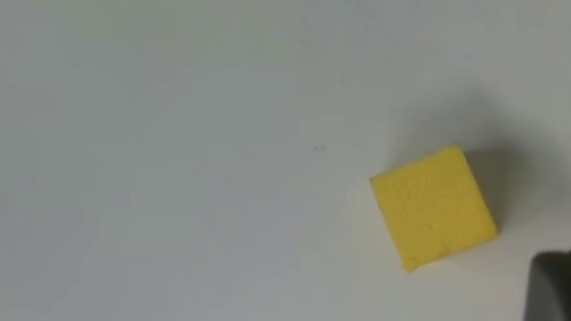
**Question:** How much distance separates the camera from point [165, 250]?
[A] 86 cm
[B] 57 cm
[C] 38 cm
[D] 25 cm
**Answer:** C

**Question:** depth of point [355, 293]
[A] 35 cm
[B] 20 cm
[C] 11 cm
**Answer:** A

**Question:** Please report the distance between the lens and point [531, 93].
[A] 74 cm
[B] 16 cm
[C] 35 cm
[D] 8 cm
**Answer:** C

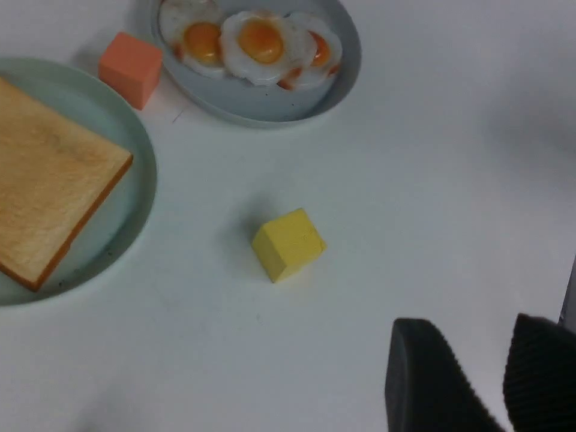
**Question:** How much distance separates the camera from point [298, 399]?
[A] 36 cm
[B] 20 cm
**Answer:** A

**Question:** depth of point [501, 410]
[A] 58 cm
[B] 40 cm
**Answer:** B

**Question:** Please report the distance between the lens and point [242, 275].
[A] 78 cm
[B] 39 cm
**Answer:** B

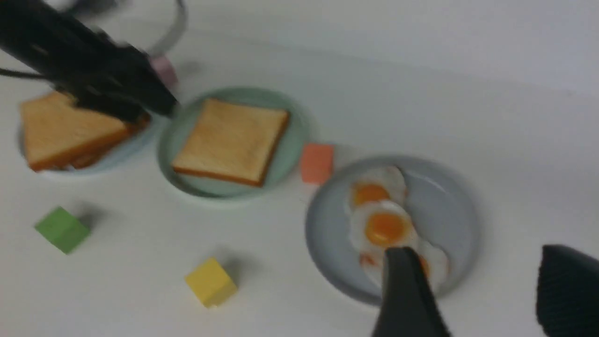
**Question:** How much distance separates the camera from point [67, 210]?
[A] 52 cm
[B] 88 cm
**Answer:** A

**Question:** depth of point [400, 206]
[A] 161 cm
[B] 47 cm
[C] 299 cm
[D] 87 cm
**Answer:** B

**Question:** Please report the distance between the lens and point [476, 245].
[A] 11 cm
[B] 22 cm
[C] 44 cm
**Answer:** C

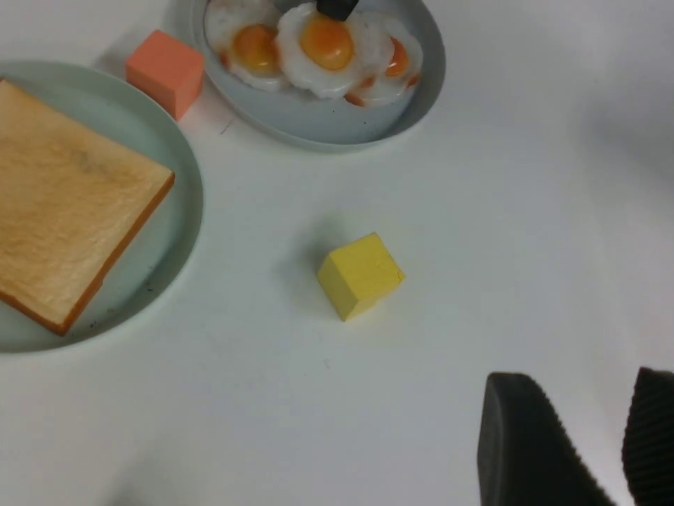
**Question:** How much distance separates the camera from point [495, 128]?
[A] 98 cm
[B] 25 cm
[C] 50 cm
**Answer:** C

**Question:** depth of point [505, 118]
[A] 36 cm
[B] 25 cm
[C] 18 cm
[D] 50 cm
**Answer:** D

**Question:** Please report the distance between the lens and point [213, 330].
[A] 8 cm
[B] 37 cm
[C] 17 cm
[D] 82 cm
**Answer:** B

